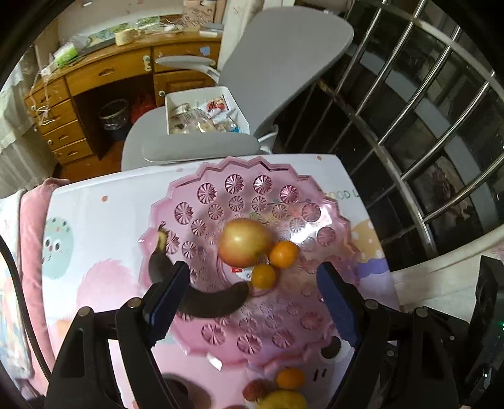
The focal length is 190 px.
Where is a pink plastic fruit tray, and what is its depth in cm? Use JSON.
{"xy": [327, 234], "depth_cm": 27.0}
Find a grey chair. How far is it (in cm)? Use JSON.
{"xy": [195, 147], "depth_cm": 32.4}
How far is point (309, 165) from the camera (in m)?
0.392
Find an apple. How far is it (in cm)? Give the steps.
Location: (245, 242)
Endpoints: (224, 262), (260, 222)
Span in pixels = √((260 - 224)² + (262 - 222)²) = 54 px
Physical span ≈ 6.7 cm
Distance from the camera = focal length · physical span / span in pixels = 190 · 6.7 / 54 = 23.6 cm
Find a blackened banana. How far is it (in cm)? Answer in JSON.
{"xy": [205, 300], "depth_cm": 18.8}
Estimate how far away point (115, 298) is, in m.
0.208
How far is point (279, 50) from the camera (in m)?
0.369
